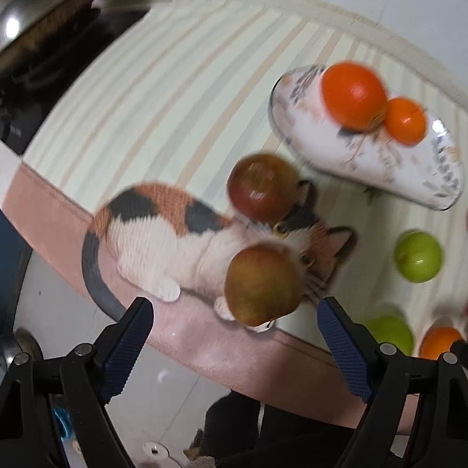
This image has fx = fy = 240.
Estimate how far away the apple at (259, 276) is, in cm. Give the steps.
Physical size ~ 6.1 cm
Edges: (245, 248), (281, 317)
Size in pixels = sqrt((281 - 245)**2 + (317 - 248)**2) = 78 px
Distance = focal length * physical size / size in pixels = 240 * 6.1 / 78 = 18.8 cm
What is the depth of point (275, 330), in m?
0.22
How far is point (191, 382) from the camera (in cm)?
91.7
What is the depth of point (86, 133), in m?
0.27
